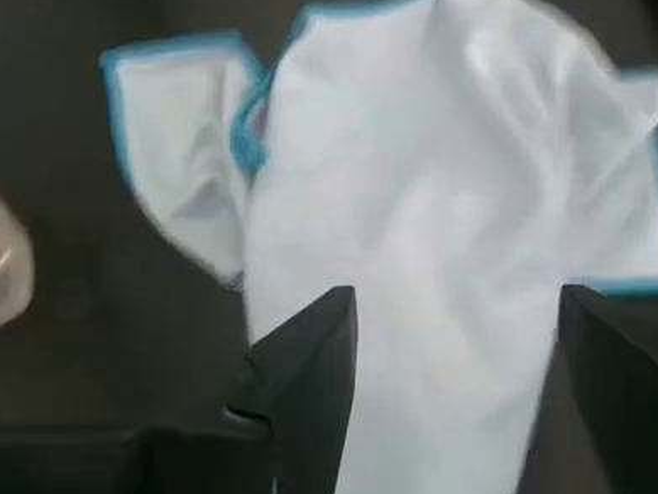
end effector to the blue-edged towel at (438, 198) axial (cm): 10.9
